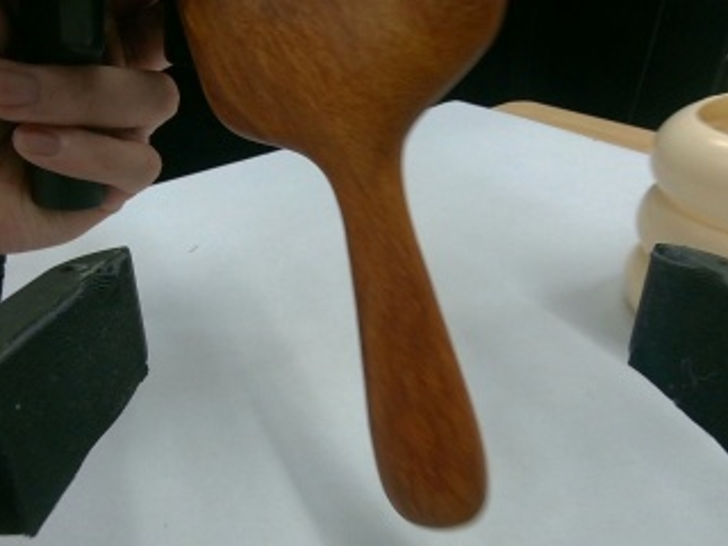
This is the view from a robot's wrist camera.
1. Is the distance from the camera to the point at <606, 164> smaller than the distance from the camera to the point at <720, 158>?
no
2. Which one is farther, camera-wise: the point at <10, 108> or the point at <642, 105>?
Looks like the point at <642, 105>.
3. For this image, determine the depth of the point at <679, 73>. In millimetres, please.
Roughly 1258 millimeters from the viewpoint.
